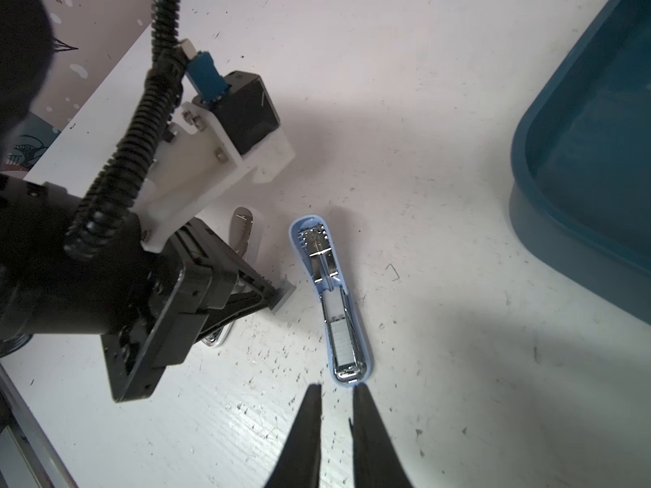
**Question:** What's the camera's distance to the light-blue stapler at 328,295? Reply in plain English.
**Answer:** Roughly 19.4 cm.

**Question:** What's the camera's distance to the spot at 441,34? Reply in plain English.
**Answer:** Roughly 27.4 cm.

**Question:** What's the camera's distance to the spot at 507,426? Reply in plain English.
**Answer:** Roughly 14.7 cm.

